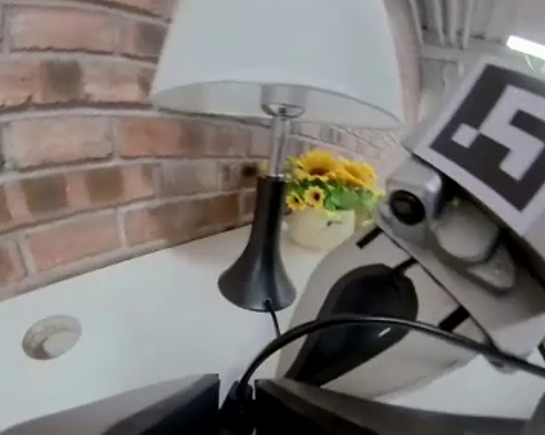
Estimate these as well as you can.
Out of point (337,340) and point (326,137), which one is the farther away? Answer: point (326,137)
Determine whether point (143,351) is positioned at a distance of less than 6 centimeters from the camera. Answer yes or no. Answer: no
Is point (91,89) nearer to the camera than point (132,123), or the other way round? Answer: point (91,89)
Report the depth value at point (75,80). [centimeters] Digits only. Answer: 17.4
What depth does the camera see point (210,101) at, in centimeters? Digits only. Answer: 22.5
